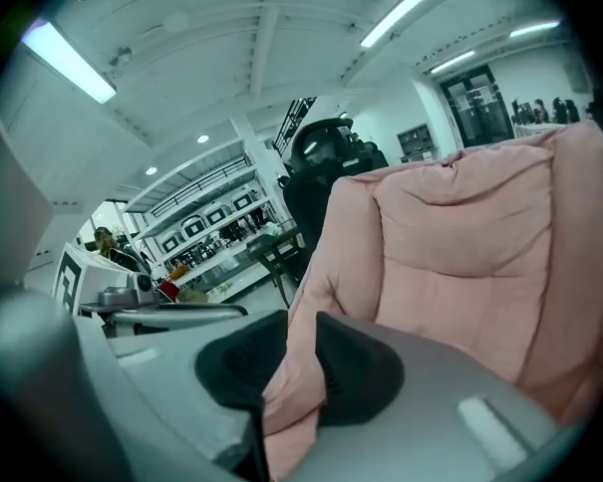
Prompt: From the camera, how far is point [302, 361] in m? A rough figure will do. Digits only.
Response: 0.3

Prompt: distance camera point [182, 231]
Report lengths in m. A rough figure will do. Digits only.
Response: 1.8

Prompt: Estimate the distance between the camera and point [368, 242]. Report lengths in m. A rough figure will do. Digits only.
Response: 0.4

Prompt: Please compare point [208, 173] and point [422, 319] and say which is nearer to the camera.
Response: point [422, 319]

Prompt: Point [368, 242] is how far from point [422, 319] in m? A rough figure will do. Digits only.
Response: 0.2

Prompt: Give me the depth of point [182, 185]. Report lengths in m. A rough figure will do. Digits only.
Response: 2.0

Prompt: distance from camera to point [262, 275] in m? A rough figure will do. Digits only.
Response: 2.1

